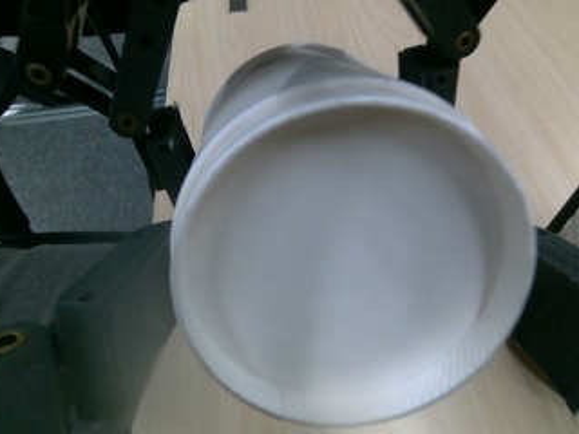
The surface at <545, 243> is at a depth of 80 mm.
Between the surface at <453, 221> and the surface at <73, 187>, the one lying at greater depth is the surface at <73, 187>.
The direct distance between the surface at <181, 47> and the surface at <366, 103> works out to 405 mm.
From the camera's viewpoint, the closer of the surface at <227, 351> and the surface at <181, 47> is the surface at <227, 351>.
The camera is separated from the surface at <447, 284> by 85 mm.
